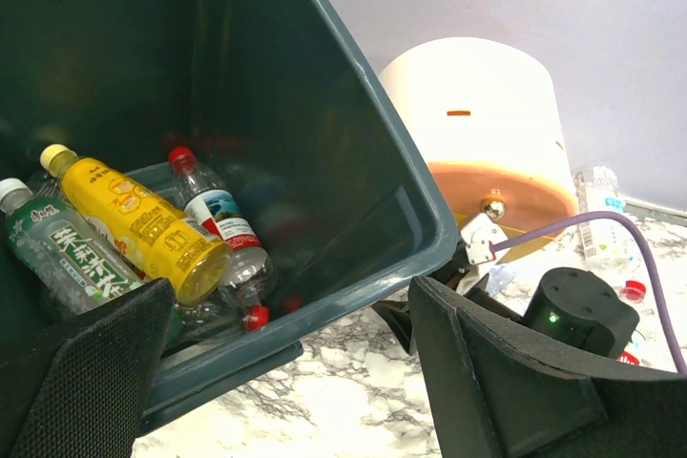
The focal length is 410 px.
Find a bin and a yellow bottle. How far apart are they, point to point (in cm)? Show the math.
Bin: at (237, 78), depth: about 36.8 cm
Yellow bottle: at (150, 229), depth: about 35.6 cm
Offset across the image: about 15.3 cm
Depth offset = 36.8 - 35.6 = 1.2 cm
Total distance = sqrt(offset across the image^2 + depth offset^2) = sqrt(15.3^2 + 1.2^2) = 15.3 cm
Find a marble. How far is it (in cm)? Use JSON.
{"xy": [338, 405], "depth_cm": 49.6}
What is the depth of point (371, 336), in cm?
53.9
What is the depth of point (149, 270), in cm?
35.2
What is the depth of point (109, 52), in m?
0.377
